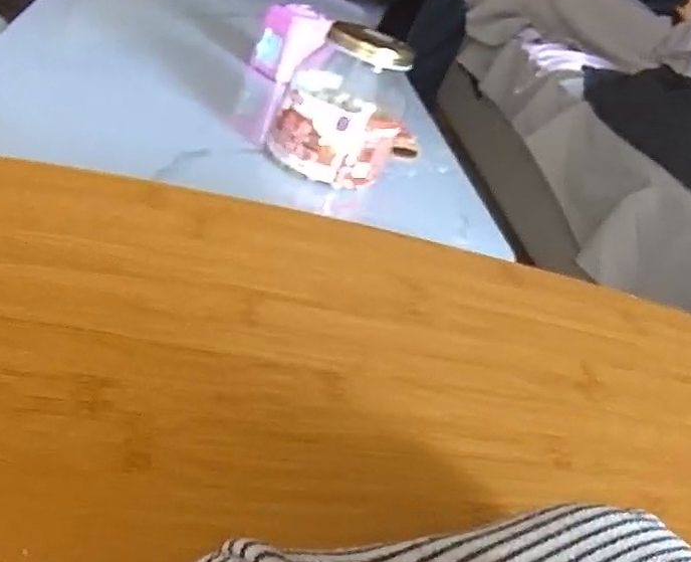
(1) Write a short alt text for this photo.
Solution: A lidded glass jar and a pink item sit on a pale glossy tabletop beyond a bamboo-like wooden surface, with striped fabric in the foreground.
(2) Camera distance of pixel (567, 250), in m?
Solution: 1.518 m
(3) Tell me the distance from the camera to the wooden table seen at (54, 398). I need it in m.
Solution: 0.230 m
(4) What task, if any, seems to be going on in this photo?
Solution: No clear task is visible; nothing is being handled in view.
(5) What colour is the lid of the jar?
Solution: Gold
